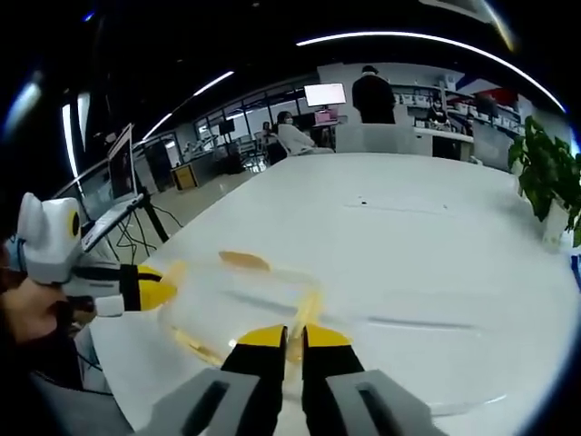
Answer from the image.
> So which is further, pixel x=242, y=93 or the container at x=241, y=291? Return JSON.
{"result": "pixel x=242, y=93"}
> Please determine how far apart pixel x=242, y=93 and the container at x=241, y=291 are. In inches, please. Return JSON.
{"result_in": 202}
> Could you check which is nearer to the camera, pixel x=288, y=205 or pixel x=212, y=170? Return JSON.
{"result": "pixel x=288, y=205"}
> How far is pixel x=311, y=348 from where the picture was taken? In inches, please. Return JSON.
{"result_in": 3}
